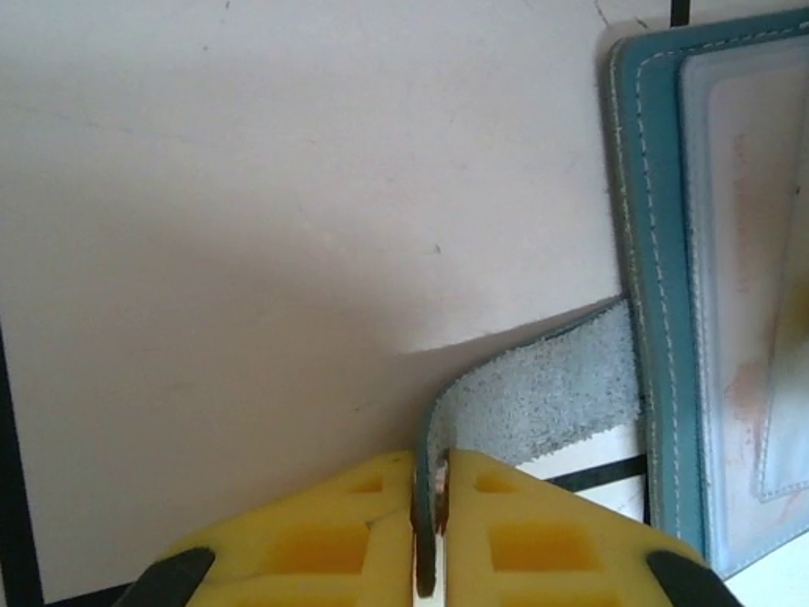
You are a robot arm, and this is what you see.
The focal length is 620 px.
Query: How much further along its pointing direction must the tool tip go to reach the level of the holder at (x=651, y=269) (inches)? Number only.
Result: 0.8
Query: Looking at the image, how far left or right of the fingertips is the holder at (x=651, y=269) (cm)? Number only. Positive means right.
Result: +3.6
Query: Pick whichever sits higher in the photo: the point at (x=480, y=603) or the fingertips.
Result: the fingertips
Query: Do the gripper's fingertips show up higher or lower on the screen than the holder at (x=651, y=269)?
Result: lower
